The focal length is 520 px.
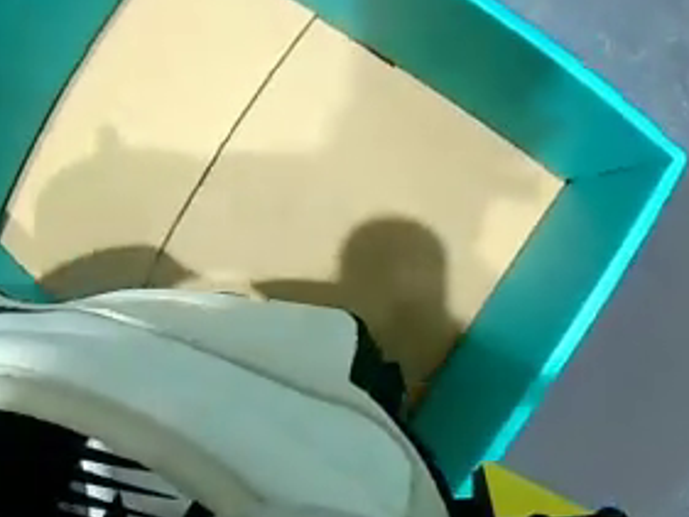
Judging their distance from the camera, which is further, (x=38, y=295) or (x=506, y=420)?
(x=38, y=295)

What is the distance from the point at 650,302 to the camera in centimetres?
34.2

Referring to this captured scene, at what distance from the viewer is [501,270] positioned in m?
0.347

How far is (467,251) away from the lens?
34.6cm

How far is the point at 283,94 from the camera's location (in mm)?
344

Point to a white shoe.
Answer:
[136,449]

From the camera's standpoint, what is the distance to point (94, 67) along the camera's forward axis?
34.7 cm

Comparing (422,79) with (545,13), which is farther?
(545,13)

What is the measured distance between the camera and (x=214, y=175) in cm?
35.1

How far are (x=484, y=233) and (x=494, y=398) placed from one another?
0.134m

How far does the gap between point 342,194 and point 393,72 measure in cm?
9.1

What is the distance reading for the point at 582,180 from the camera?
1.010 ft

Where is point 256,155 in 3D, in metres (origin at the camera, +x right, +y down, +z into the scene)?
(-0.061, -0.070, 0.348)

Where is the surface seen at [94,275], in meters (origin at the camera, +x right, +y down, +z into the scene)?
(-0.189, 0.011, 0.359)

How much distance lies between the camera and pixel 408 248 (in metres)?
0.349

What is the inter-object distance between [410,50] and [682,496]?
1.429ft

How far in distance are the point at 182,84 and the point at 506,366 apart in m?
0.284

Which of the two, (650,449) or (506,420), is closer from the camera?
(506,420)
